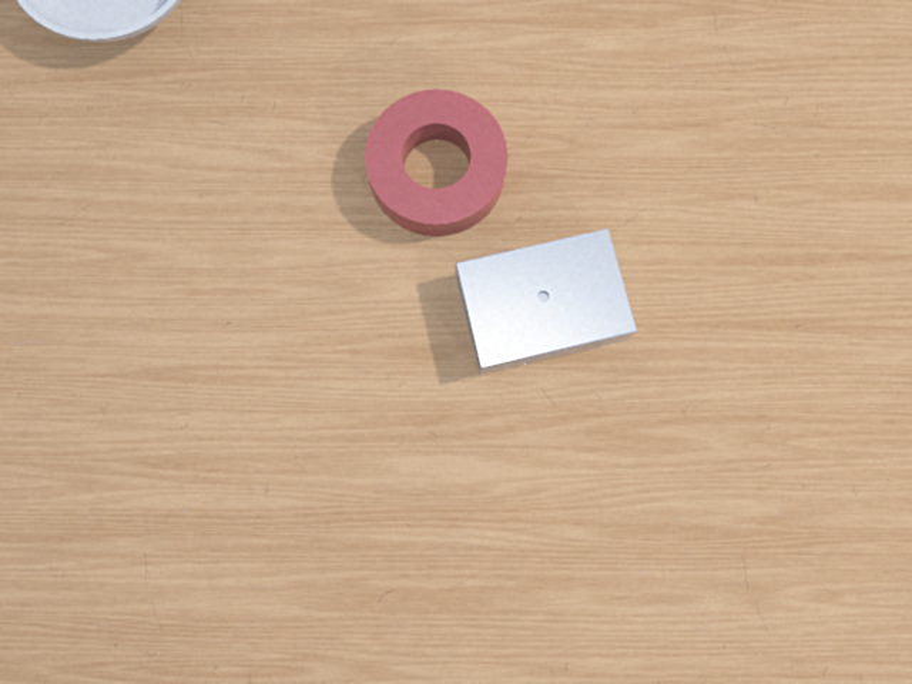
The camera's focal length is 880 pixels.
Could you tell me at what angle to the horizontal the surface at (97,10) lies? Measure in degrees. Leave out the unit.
0

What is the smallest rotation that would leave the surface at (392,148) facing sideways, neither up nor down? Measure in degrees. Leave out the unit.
90

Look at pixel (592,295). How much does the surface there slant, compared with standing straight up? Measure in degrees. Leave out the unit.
90

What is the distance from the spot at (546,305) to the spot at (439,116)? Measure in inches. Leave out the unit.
4

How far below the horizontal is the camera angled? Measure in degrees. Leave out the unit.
80

